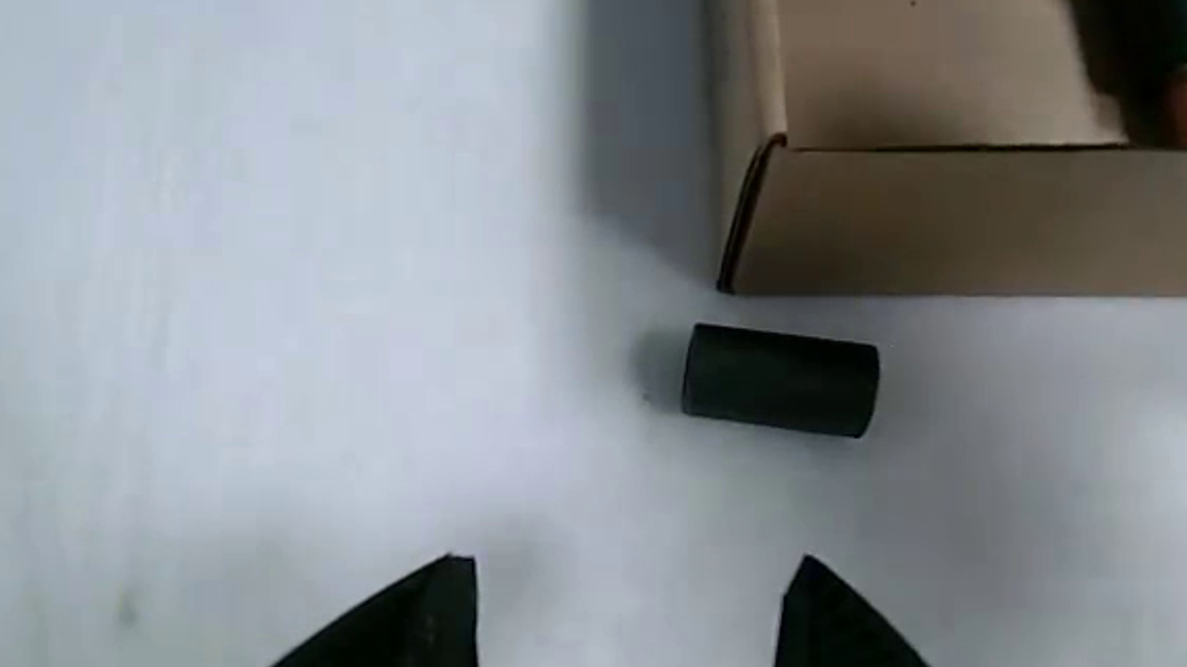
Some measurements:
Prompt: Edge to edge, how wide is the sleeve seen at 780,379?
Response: The breadth of the sleeve seen at 780,379 is about 0.7 inches.

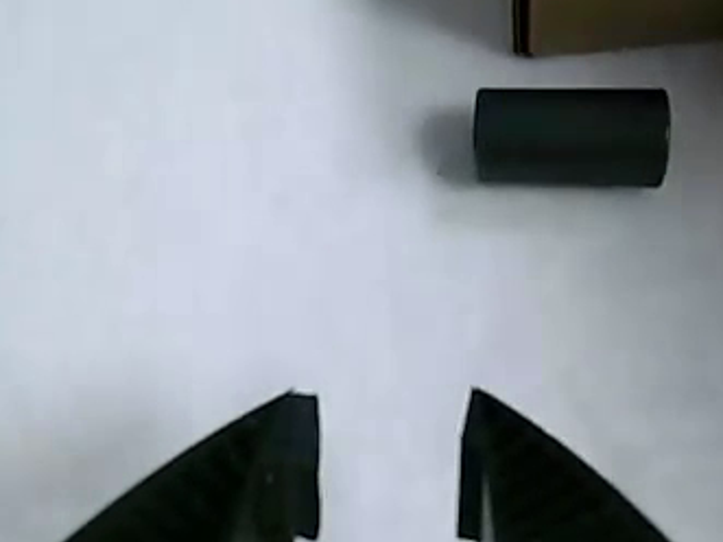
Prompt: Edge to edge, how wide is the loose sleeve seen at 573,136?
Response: The breadth of the loose sleeve seen at 573,136 is about 0.7 inches.

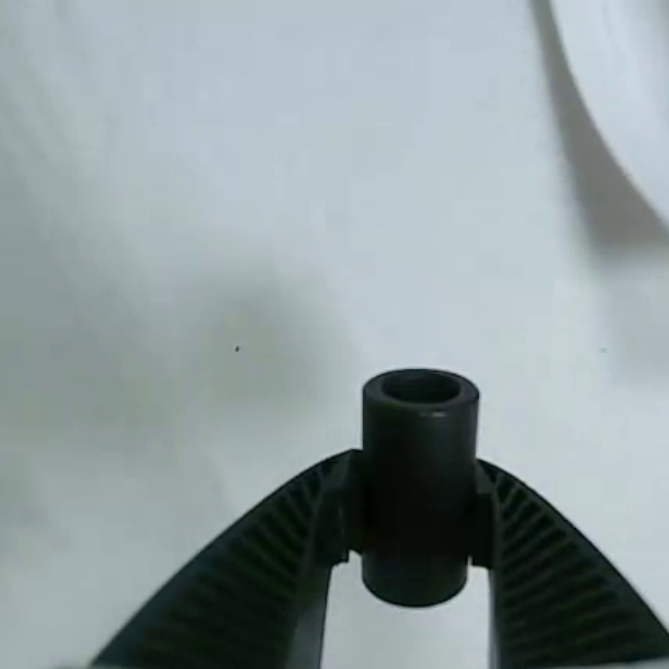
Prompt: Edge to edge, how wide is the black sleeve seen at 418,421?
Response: The breadth of the black sleeve seen at 418,421 is about 0.9 inches.

